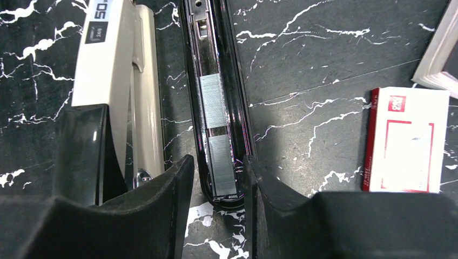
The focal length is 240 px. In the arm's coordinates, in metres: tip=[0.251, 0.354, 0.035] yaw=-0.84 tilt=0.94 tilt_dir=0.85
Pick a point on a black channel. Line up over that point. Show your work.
Black channel: pixel (208, 54)
Going straight down, the gripper lands at: (217, 159)
Offset right in the picture: about -0.003 m
Offset up in the picture: about 0.064 m
Picture right, in the arm's axes = (cos(yaw), sin(yaw)) = (cos(-0.84), sin(-0.84)) = (0.667, -0.745)
Picture up, in the arm's axes = (-sin(yaw), cos(yaw)) = (0.745, 0.667)
Move = offset right * picture right + offset up * picture up = -0.003 * (0.667, -0.745) + 0.064 * (0.745, 0.667) = (0.046, 0.045) m
Goal = tip + move = (0.251, 0.354) + (0.046, 0.045) = (0.297, 0.399) m
Length of the move = sqrt(0.046^2 + 0.045^2) = 0.064 m
Lined up before the move (within 0.02 m)? 0.064 >= 0.02, so no
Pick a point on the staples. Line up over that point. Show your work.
Staples: pixel (213, 102)
Going straight down, the gripper lands at: (217, 159)
Offset right in the picture: about 0.000 m
Offset up in the picture: about 0.035 m
Picture right, in the arm's axes = (cos(yaw), sin(yaw)) = (cos(-0.84), sin(-0.84)) = (0.667, -0.745)
Picture up, in the arm's axes = (-sin(yaw), cos(yaw)) = (0.745, 0.667)
Move = offset right * picture right + offset up * picture up = 0.000 * (0.667, -0.745) + 0.035 * (0.745, 0.667) = (0.026, 0.023) m
Goal = tip + move = (0.251, 0.354) + (0.026, 0.023) = (0.277, 0.377) m
Length of the move = sqrt(0.026^2 + 0.023^2) = 0.035 m
Lined up before the move (within 0.02 m)? 0.035 >= 0.02, so no
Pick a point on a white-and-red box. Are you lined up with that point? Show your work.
White-and-red box: pixel (408, 140)
Going straight down, the gripper lands at: (217, 159)
Offset right in the picture: about 0.116 m
Offset up in the picture: about 0.011 m
Picture right, in the arm's axes = (cos(yaw), sin(yaw)) = (cos(-0.84), sin(-0.84)) = (0.667, -0.745)
Picture up, in the arm's axes = (-sin(yaw), cos(yaw)) = (0.745, 0.667)
Move = offset right * picture right + offset up * picture up = 0.116 * (0.667, -0.745) + 0.011 * (0.745, 0.667) = (0.086, -0.079) m
Goal = tip + move = (0.251, 0.354) + (0.086, -0.079) = (0.337, 0.275) m
Length of the move = sqrt(0.086^2 + (-0.079)^2) = 0.117 m
Lined up (within 0.02 m)? 0.117 >= 0.02, so no
